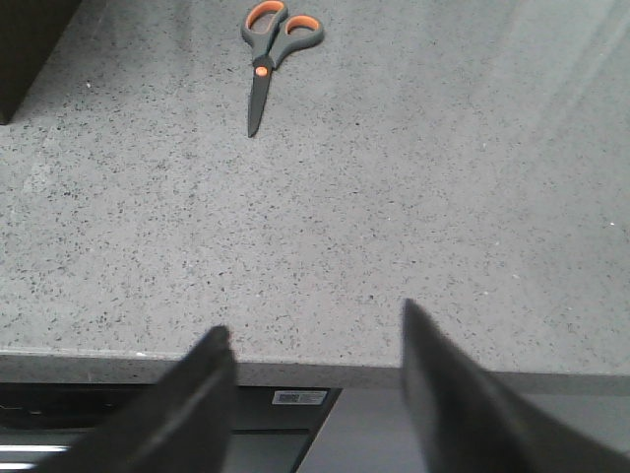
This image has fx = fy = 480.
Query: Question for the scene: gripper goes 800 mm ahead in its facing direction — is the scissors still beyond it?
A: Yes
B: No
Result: B
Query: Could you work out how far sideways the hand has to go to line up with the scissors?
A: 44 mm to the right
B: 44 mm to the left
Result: B
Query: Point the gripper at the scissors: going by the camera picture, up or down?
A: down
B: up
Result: B
